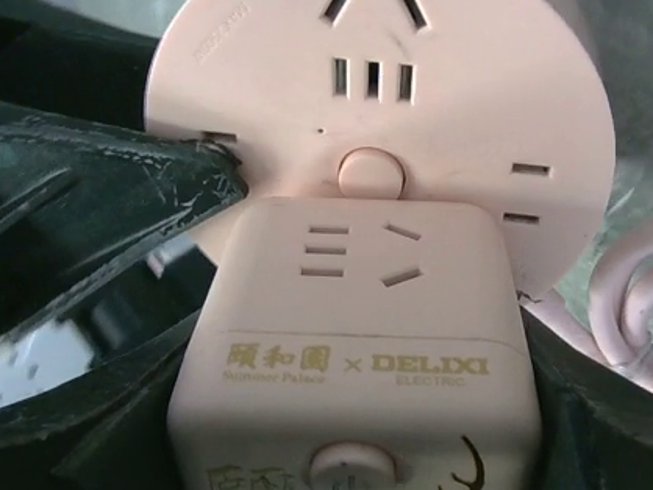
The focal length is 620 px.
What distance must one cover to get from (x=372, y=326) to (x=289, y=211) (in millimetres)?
36

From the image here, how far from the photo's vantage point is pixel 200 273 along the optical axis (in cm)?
51.6

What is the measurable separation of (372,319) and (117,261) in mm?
78

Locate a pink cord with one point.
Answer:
[636, 303]

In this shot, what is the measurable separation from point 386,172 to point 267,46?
3.4 centimetres

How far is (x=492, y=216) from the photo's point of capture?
13.0 centimetres

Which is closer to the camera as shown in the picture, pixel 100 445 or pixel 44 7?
pixel 100 445

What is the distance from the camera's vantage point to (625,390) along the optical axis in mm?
82

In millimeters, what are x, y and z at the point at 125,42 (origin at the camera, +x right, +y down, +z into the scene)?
(-50, -50, 156)

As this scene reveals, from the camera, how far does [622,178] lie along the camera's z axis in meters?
0.176

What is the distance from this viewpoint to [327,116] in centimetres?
12.3

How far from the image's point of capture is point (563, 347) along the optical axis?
0.101m

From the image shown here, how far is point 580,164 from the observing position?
0.118m

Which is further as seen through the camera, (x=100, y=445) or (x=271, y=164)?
(x=271, y=164)

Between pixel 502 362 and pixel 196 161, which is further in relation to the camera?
pixel 196 161

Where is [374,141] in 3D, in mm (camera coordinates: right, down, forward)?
(10, -21, 125)

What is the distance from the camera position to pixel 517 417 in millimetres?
84
